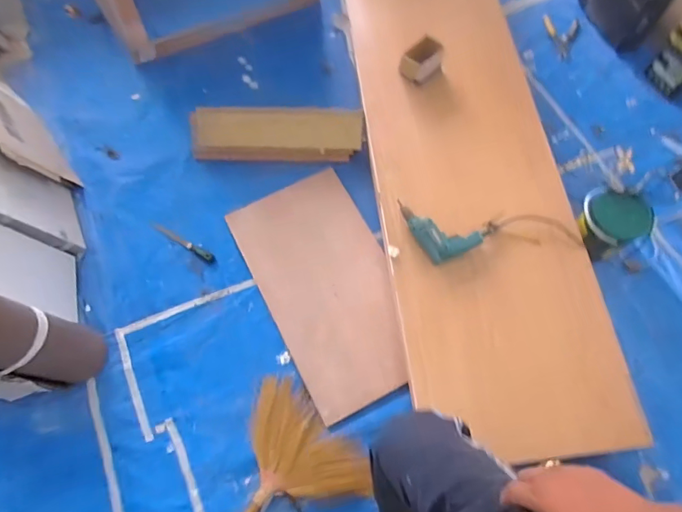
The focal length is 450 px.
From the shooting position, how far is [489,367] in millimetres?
1283

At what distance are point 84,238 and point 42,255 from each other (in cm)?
19.8

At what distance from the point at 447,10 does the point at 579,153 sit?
772mm

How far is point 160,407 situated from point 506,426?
105.1 cm

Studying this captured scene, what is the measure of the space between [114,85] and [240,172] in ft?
2.550

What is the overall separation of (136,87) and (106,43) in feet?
1.034

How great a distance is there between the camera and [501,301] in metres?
1.333

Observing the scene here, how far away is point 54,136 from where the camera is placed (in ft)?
6.052

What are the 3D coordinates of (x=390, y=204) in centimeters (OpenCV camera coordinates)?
(16.2, -16.8, 147.2)

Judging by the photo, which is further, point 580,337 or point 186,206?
point 186,206

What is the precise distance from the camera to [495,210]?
1.462m

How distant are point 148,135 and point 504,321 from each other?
61.27 inches

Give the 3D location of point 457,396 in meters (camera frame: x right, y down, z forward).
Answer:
(0.331, 0.396, 1.263)

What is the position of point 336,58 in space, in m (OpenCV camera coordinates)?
(-0.022, -0.895, 2.024)

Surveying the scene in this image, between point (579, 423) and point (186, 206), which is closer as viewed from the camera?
point (579, 423)

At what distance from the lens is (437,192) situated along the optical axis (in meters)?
1.494

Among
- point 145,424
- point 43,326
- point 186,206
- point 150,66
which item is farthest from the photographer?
point 150,66

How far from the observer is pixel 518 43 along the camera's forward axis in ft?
6.458

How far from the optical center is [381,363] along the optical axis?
56.81 inches

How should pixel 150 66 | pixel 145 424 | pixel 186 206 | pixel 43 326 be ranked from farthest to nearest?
pixel 150 66 → pixel 186 206 → pixel 145 424 → pixel 43 326

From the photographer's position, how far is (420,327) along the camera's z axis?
1318mm

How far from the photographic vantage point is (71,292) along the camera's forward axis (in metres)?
1.571

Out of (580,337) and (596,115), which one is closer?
(580,337)
